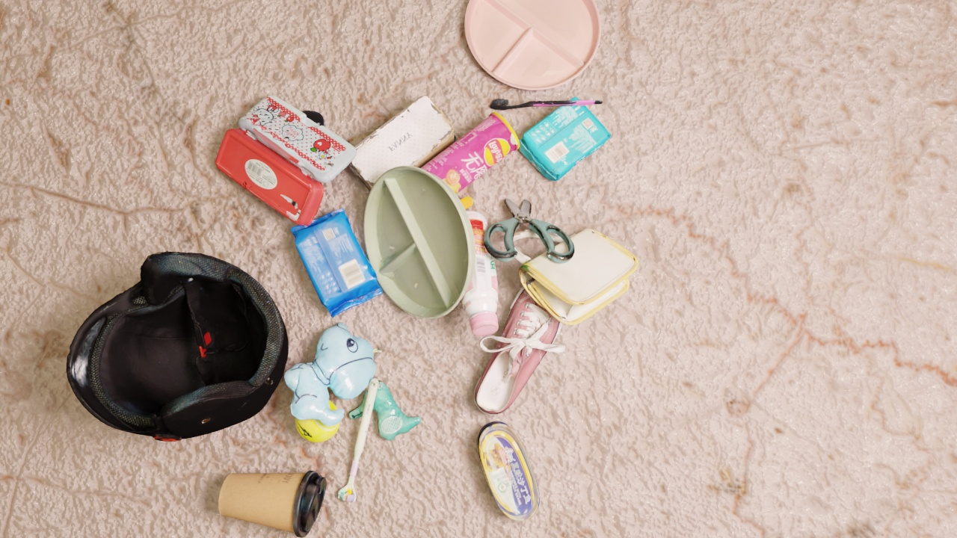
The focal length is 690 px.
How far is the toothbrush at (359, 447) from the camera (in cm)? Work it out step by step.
Edges: (378, 381), (345, 501)
Actual span across the view ~ 18.6 cm
Apparent span = sqrt((378 - 345)**2 + (501 - 381)**2) = 124 px
Distance = focal length * actual span / apparent span = 690 * 18.6 / 124 = 103.5 cm
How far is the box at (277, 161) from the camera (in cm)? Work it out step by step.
Edges: (226, 131), (322, 198)
Actual span across the view ~ 18.3 cm
Apparent span = sqrt((322 - 226)**2 + (198 - 131)**2) = 117 px
Distance = focal length * actual span / apparent span = 690 * 18.3 / 117 = 107.9 cm
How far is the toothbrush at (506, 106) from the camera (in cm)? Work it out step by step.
Edges: (490, 103), (601, 103)
Actual span across the view ~ 18.0 cm
Apparent span = 601 - 490 = 111 px
Distance = focal length * actual span / apparent span = 690 * 18.0 / 111 = 111.9 cm
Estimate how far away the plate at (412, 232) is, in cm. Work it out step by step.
Edges: (418, 167), (418, 316)
Actual span across the view ~ 22.1 cm
Apparent span = 316 - 167 = 149 px
Distance = focal length * actual span / apparent span = 690 * 22.1 / 149 = 102.3 cm
